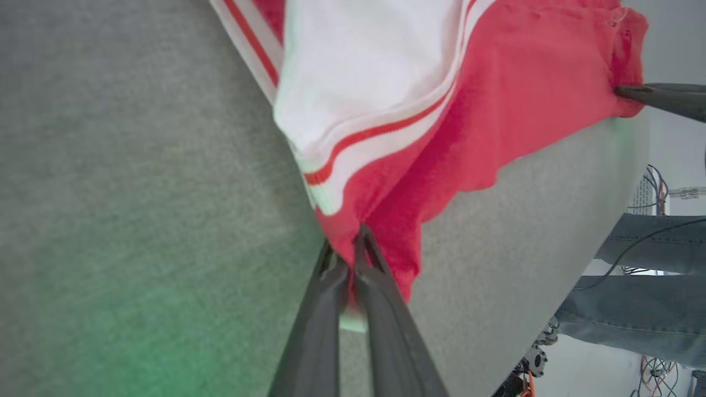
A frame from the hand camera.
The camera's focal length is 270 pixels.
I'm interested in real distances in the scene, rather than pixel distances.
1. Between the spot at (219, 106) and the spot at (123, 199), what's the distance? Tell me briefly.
That's roughly 4.5 centimetres.
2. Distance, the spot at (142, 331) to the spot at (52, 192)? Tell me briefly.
Roughly 5.2 centimetres in a straight line.
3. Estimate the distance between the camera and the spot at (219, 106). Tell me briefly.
I'd estimate 10.2 centimetres.
